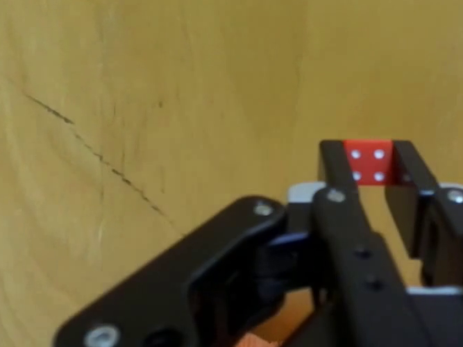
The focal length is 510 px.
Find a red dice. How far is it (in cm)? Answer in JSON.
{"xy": [369, 164], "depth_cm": 16.3}
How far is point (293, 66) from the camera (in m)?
0.197
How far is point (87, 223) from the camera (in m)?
0.221
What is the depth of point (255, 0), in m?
0.192
